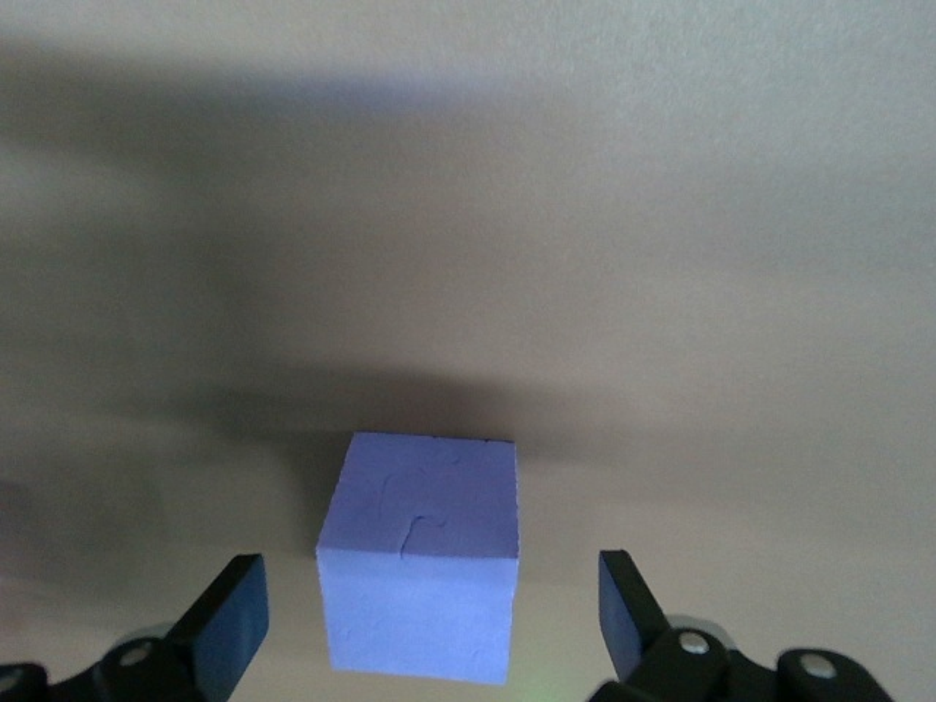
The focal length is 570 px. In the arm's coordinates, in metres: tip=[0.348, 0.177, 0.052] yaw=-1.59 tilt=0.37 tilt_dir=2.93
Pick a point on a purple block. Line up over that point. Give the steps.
Purple block: pixel (421, 569)
Spot straight below the gripper: (439, 524)
Offset right in the picture ≈ -0.004 m
Offset up in the picture ≈ -0.007 m
Picture right, in the arm's axes = (cos(yaw), sin(yaw)) = (cos(-1.59), sin(-1.59)) = (-0.019, -1.000)
Picture up, in the arm's axes = (-sin(yaw), cos(yaw)) = (1.000, -0.019)
Move = offset right × picture right + offset up × picture up = -0.004 × (-0.019, -1.000) + (-0.007) × (1.000, -0.019) = (-0.007, 0.004) m
Target = tip + move = (0.348, 0.177) + (-0.007, 0.004) = (0.341, 0.181) m
Length of the move = √((-0.007)² + 0.004²) = 0.008 m
Lined up before the move (within 0.02 m)? 0.008 < 0.02, so yes
